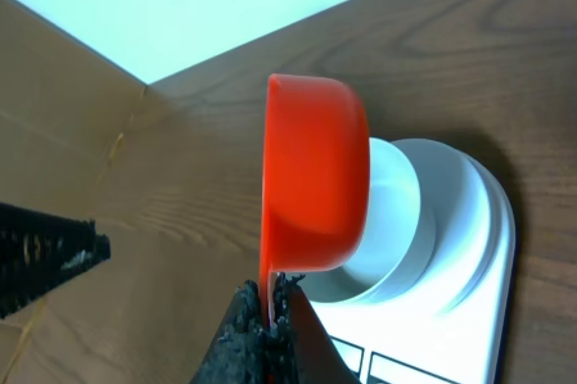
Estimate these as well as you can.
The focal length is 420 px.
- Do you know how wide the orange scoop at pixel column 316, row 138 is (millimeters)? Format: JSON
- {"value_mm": 24}
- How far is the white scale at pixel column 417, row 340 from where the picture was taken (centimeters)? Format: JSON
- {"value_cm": 26.5}
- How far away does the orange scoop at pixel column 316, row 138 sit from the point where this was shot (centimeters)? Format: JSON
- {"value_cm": 9.4}
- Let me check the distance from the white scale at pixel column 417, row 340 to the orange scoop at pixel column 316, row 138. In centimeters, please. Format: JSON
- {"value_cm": 22.5}
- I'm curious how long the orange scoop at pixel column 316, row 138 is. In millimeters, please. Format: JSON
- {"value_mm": 47}
